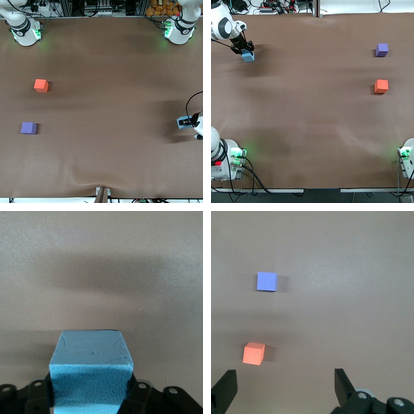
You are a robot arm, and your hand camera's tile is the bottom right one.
- tool-frame planar end effector move to the purple block at x=266, y=280: Left: 88 mm, up: 116 mm.
- forward reach from the gripper tips to the purple block at x=266, y=280: 415 mm.
